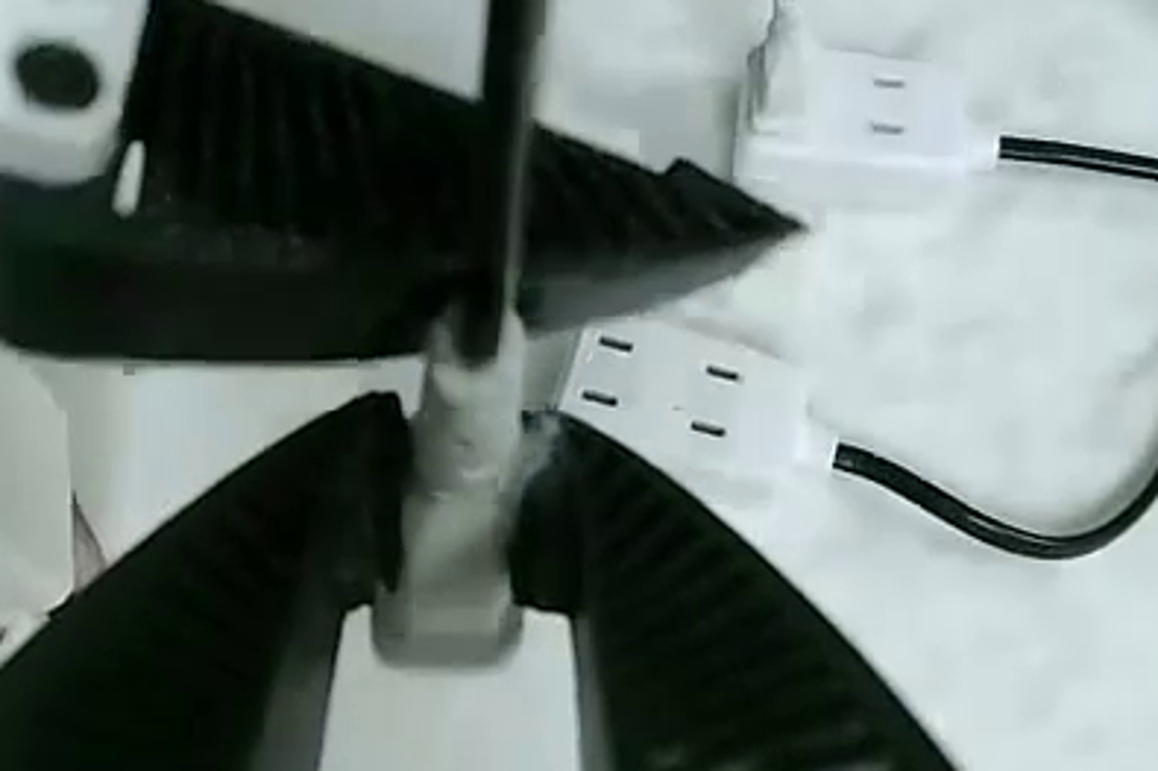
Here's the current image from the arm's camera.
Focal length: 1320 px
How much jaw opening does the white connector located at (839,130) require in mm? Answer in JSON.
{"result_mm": 51}
